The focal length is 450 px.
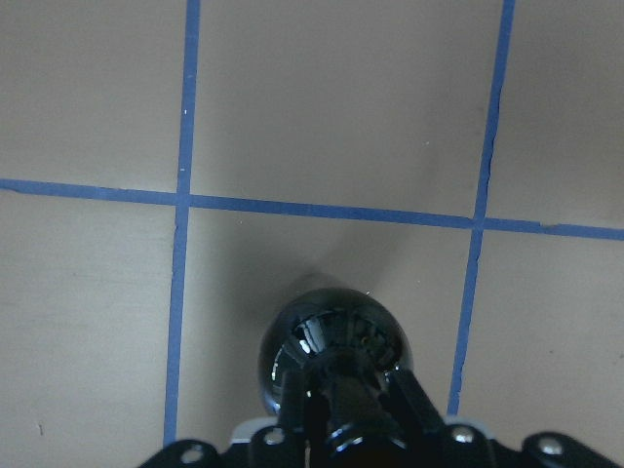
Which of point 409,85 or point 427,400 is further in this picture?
point 409,85

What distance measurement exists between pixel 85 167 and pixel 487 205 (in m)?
0.320

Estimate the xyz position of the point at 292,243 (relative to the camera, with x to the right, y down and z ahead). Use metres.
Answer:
(-0.019, 0.008, 0.364)

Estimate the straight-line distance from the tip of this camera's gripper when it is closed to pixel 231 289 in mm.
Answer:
220

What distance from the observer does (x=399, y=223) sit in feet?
1.214

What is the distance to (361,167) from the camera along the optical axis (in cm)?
36.1

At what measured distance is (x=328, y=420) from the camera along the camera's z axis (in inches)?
5.02

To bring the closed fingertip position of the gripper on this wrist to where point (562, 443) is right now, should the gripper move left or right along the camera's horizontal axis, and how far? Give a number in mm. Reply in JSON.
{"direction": "right", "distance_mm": 46}

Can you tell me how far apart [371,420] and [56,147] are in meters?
0.322

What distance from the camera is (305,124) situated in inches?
13.89

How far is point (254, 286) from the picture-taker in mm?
366

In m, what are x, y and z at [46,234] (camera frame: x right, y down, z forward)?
(-0.208, 0.001, 0.346)

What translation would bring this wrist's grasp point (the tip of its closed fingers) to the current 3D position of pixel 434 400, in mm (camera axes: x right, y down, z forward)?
(91, 87, 233)

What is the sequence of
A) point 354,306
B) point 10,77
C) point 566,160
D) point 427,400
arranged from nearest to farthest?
point 427,400 → point 354,306 → point 10,77 → point 566,160

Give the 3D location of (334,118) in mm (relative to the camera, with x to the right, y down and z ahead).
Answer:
(15, -90, 354)

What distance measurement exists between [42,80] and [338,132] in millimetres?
224

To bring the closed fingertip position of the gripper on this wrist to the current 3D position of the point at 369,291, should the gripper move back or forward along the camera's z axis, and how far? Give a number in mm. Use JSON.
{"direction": "forward", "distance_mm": 215}

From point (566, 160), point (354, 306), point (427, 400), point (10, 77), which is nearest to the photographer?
point (427, 400)

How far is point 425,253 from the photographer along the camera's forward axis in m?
0.375

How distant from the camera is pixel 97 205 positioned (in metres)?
0.347

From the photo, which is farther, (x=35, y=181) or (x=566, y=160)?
(x=566, y=160)

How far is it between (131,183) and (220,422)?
0.209m

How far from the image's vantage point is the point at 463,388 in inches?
15.54

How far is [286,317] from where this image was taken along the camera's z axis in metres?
0.223

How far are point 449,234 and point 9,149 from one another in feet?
1.144

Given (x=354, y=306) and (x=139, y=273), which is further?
(x=139, y=273)

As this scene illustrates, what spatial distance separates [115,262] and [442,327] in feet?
0.895
